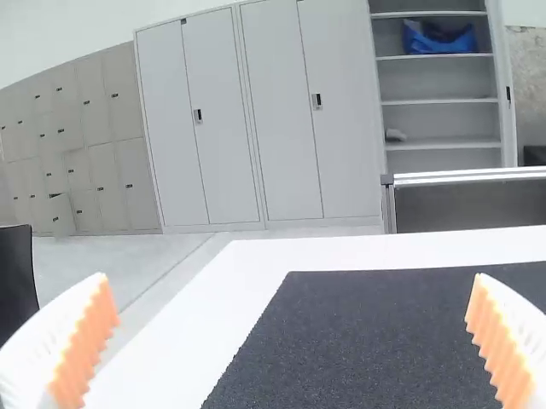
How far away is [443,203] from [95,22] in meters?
4.446

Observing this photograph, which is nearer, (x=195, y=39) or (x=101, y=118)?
(x=195, y=39)

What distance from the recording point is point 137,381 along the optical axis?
22.97 inches

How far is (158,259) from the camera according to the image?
3847 millimetres

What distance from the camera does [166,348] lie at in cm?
67.7

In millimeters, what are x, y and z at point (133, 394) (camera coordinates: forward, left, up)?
(552, 221, -244)

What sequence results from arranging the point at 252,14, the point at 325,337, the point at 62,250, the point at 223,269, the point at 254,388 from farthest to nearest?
the point at 62,250
the point at 252,14
the point at 223,269
the point at 325,337
the point at 254,388

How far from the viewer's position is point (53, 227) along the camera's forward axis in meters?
4.853

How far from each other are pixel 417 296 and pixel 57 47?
522.1cm

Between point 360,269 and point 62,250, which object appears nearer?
point 360,269

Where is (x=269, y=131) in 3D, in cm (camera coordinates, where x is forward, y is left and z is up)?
(395.9, 24.2, 69.0)

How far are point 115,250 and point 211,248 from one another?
1.014m

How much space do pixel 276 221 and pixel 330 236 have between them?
1.777ft

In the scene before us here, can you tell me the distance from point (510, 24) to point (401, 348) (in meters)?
4.108

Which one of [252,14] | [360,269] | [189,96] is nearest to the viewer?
[360,269]

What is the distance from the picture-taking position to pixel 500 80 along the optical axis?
323.8 centimetres

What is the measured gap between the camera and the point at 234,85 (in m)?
3.922

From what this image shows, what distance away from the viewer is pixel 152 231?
15.092 feet

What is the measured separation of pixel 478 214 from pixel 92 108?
418.0 centimetres

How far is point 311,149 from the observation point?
3905 millimetres

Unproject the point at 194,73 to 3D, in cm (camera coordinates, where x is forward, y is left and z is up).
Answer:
(399.1, 93.3, 125.4)

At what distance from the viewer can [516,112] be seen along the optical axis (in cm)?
393.2

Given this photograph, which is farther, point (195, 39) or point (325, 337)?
point (195, 39)
